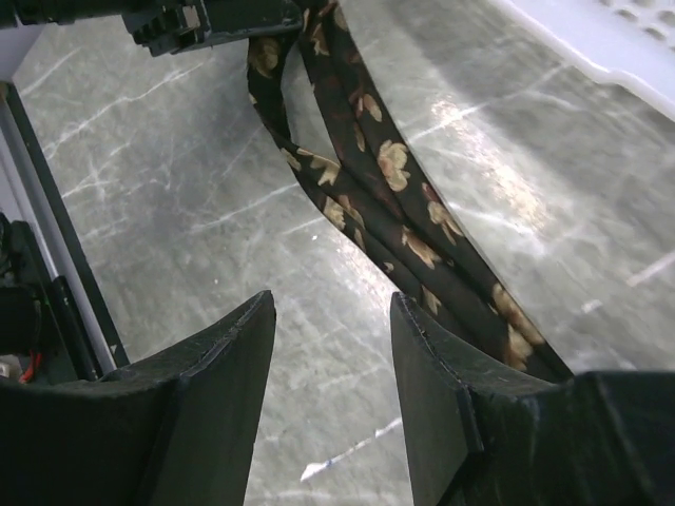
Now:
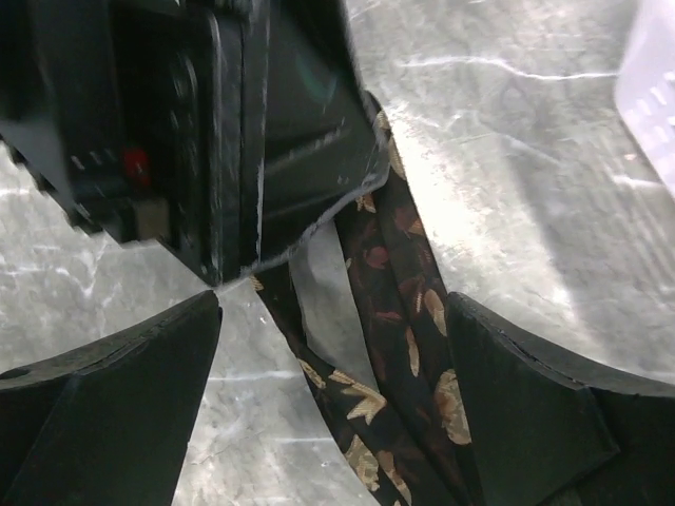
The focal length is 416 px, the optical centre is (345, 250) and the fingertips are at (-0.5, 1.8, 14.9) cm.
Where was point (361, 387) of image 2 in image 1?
[320, 156]
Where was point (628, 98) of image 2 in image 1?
out of view
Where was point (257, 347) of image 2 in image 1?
[263, 180]
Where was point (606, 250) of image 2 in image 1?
[455, 32]
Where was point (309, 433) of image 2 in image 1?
[301, 222]
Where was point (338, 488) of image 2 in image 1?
[324, 251]
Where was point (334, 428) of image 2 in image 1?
[314, 198]
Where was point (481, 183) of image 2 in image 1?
[369, 26]
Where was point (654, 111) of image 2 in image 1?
out of view
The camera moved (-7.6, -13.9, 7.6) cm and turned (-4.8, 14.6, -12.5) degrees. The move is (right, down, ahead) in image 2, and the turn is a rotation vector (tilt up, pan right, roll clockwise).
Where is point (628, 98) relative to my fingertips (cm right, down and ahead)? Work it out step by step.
In image 1: out of view, so can't triangulate
Depth ≈ 15.3 cm
Right of the camera = (x − centre x) × depth ÷ focal length = (628 − 345) × 15.3 ÷ 416 = 10.4 cm
Down from the camera = (y − centre y) × depth ÷ focal length = (98 − 250) × 15.3 ÷ 416 = -5.6 cm
Offset = (right, down, depth) − fingertips = (10.4, -5.6, 15.3) − (-0.5, 1.8, 14.9) = (10.9, -7.4, 0.4) cm
If I closed now, would that point be between the fingertips? no
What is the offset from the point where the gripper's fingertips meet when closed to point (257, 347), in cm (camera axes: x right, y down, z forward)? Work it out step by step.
In image 1: (263, 180)
Lens distortion: small
With the camera's turn undone = (263, 180) rotated by (4.8, -14.6, 12.5) degrees = (166, 106)
Parallax in y = 106 − 347 = -241 px
Pixels from centre = 106 − 250 = -144 px
Depth = (focal length × move down − pixels from centre × move ahead) ÷ parallax = (416 × (-13.9) − (-144) × 7.6) ÷ (-241) = (-5782.4 − (-1094.4)) ÷ (-241) = -4688 ÷ (-241) = 19.5 cm
Right of the camera = (x − centre x) × depth ÷ focal length = (257 − 345) × 19.5 ÷ 416 = -4.1 cm
Down from the camera = (y − centre y) × depth ÷ focal length = (347 − 250) × 19.5 ÷ 416 = 4.5 cm
Offset = (right, down, depth) − fingertips = (-4.1, 4.5, 19.5) − (-0.5, 1.8, 14.9) = (-3.6, 2.7, 4.6) cm
If I closed now, would that point be between the fingertips? no
